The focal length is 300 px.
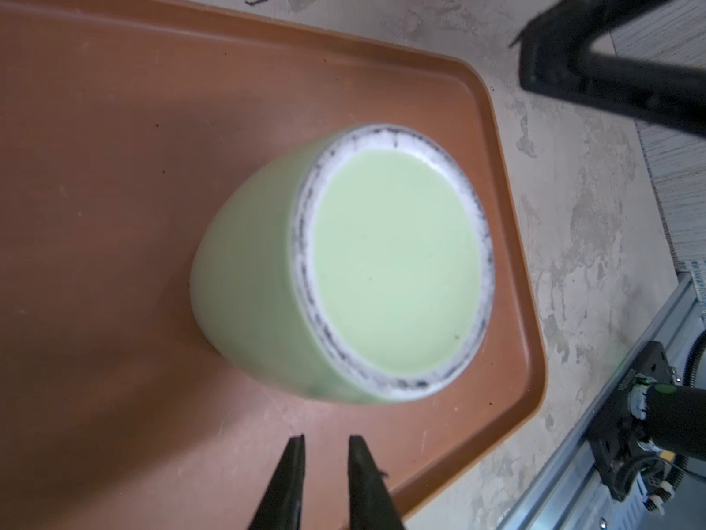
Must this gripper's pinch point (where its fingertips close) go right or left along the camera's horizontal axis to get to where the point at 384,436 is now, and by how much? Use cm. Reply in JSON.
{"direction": "right", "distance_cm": 2.7}

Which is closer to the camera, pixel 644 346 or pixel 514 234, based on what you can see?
pixel 514 234

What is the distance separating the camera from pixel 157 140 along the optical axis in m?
0.13

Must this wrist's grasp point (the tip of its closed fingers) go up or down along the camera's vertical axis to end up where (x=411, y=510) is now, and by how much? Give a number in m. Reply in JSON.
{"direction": "down", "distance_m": 0.082}

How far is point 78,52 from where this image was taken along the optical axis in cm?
11.7

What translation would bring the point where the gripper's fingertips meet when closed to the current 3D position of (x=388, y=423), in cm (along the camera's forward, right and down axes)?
(9.0, 2.9, 4.2)

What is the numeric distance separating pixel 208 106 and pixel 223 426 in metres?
0.15

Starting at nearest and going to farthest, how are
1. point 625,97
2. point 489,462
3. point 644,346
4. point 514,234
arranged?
1. point 625,97
2. point 489,462
3. point 514,234
4. point 644,346

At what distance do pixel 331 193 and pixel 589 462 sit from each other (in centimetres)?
38.3

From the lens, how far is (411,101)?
0.22 m

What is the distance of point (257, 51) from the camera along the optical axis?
0.16 m

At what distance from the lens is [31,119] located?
0.11 m

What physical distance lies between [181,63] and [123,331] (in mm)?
124

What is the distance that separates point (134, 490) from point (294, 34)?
227 millimetres

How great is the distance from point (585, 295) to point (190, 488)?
38.9cm

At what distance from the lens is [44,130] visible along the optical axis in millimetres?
109

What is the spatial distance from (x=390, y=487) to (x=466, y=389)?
8.3 cm

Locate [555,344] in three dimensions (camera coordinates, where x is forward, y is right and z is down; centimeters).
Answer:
(30.1, 18.9, 6.9)

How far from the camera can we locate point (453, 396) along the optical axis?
218 mm

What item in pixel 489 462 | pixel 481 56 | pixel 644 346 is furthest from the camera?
pixel 644 346

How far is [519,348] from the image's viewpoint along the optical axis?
26.3cm

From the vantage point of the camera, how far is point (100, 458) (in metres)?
0.11

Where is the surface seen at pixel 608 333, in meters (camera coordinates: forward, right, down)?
(0.359, 0.282, 0.070)

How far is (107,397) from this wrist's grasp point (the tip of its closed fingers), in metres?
0.09

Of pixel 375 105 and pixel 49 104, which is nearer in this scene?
pixel 49 104

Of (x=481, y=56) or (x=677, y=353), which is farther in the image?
(x=677, y=353)

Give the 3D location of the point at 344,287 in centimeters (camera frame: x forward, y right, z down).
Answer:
(6.1, -0.2, 0.4)
